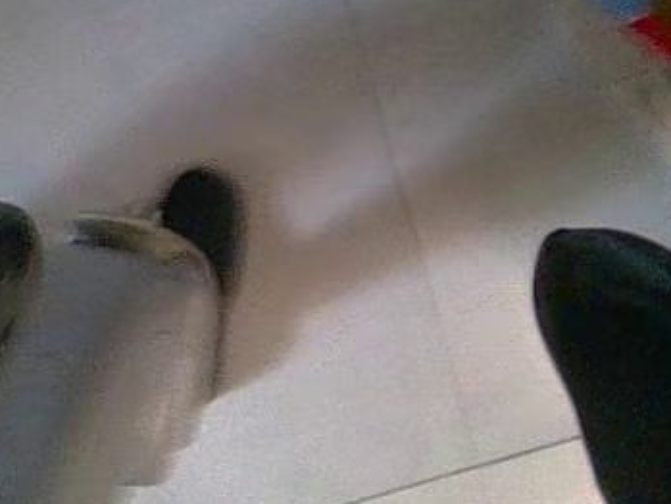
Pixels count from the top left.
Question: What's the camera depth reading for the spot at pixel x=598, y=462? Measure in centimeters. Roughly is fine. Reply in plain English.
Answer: The depth at the spot at pixel x=598, y=462 is 10 cm.

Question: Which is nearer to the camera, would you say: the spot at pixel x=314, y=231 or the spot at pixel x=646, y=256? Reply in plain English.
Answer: Looking at the spot at pixel x=314, y=231 and the spot at pixel x=646, y=256, what sits nearer the lens is the spot at pixel x=646, y=256.

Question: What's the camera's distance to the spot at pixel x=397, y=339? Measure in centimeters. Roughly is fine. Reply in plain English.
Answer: The camera's distance to the spot at pixel x=397, y=339 comes out to 66 cm.

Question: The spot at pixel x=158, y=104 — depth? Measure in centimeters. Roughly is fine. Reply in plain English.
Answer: The z-distance from the camera to the spot at pixel x=158, y=104 is 61 cm.

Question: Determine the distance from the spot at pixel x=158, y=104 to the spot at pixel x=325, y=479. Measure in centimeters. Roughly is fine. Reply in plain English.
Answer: Straight-line distance, the spot at pixel x=158, y=104 to the spot at pixel x=325, y=479: 34 cm.

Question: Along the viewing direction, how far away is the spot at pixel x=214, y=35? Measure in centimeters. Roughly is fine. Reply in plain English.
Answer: The image puts the spot at pixel x=214, y=35 at a depth of 61 cm.

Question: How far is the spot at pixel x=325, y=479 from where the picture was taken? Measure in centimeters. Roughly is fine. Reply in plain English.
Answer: Relative to the camera, the spot at pixel x=325, y=479 sits at a depth of 68 cm.

